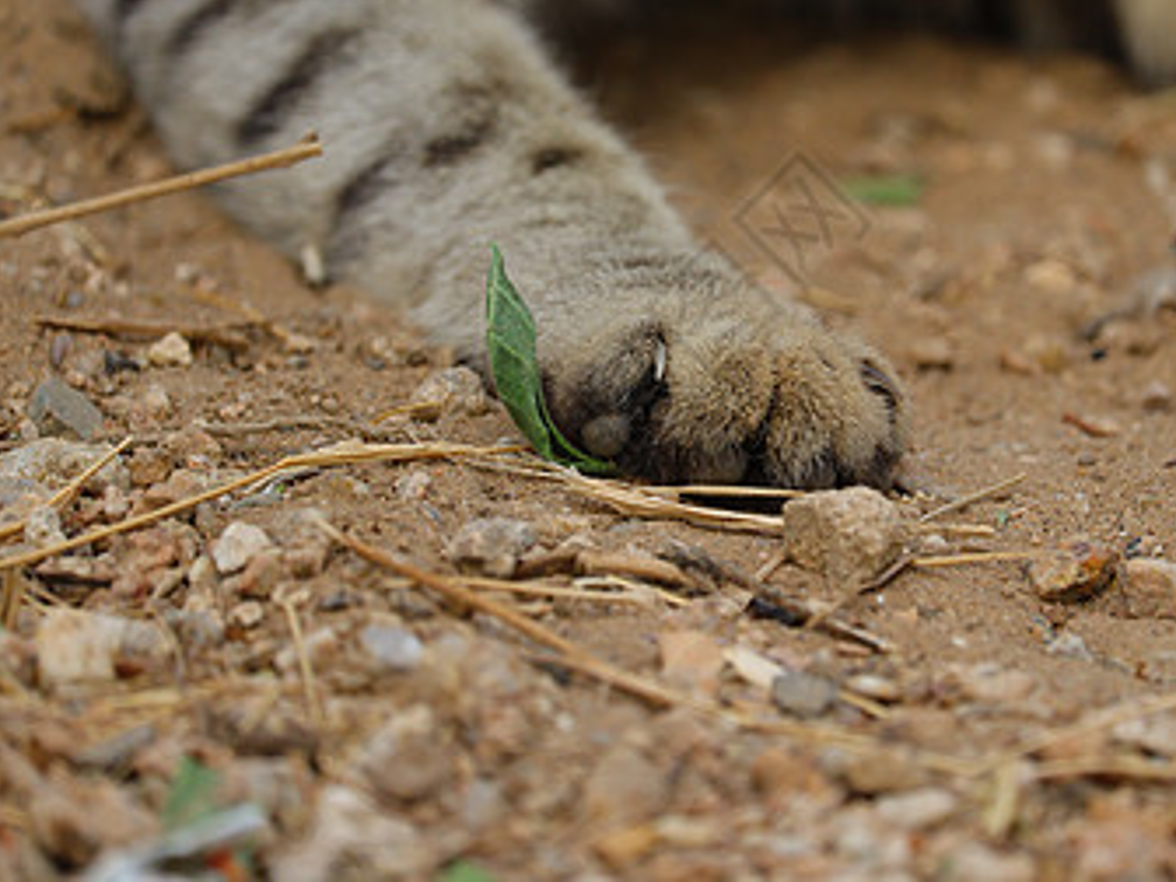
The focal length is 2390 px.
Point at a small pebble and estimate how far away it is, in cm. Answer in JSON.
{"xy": [96, 645], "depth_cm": 23.9}
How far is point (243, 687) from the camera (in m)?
0.236
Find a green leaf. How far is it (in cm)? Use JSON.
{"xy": [523, 372], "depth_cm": 28.6}
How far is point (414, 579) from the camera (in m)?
0.250
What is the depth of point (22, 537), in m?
0.260
